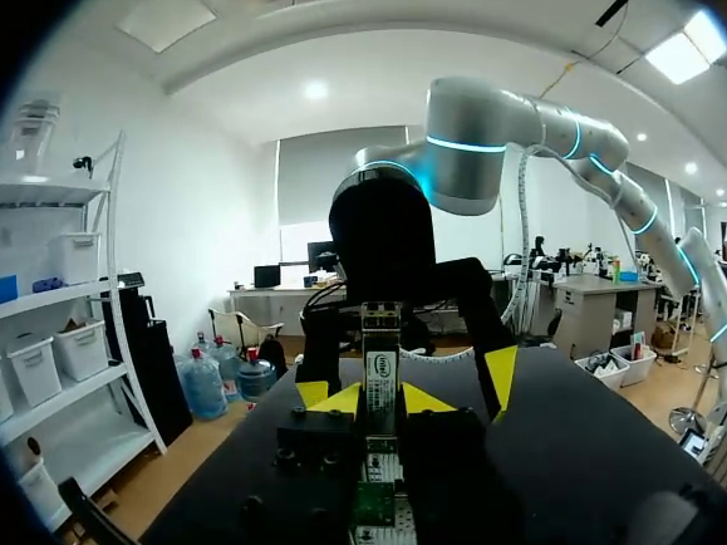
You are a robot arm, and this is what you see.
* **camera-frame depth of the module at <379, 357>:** 0.09 meters
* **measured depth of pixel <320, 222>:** 3.09 meters
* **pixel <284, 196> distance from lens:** 3.13 meters
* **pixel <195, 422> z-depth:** 1.30 meters
